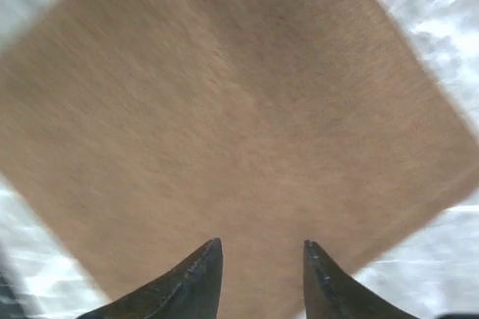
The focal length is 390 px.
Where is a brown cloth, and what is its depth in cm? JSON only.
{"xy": [254, 108], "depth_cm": 23.0}
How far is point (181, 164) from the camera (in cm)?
24.0
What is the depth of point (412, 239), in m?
0.246
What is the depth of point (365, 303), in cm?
8.5
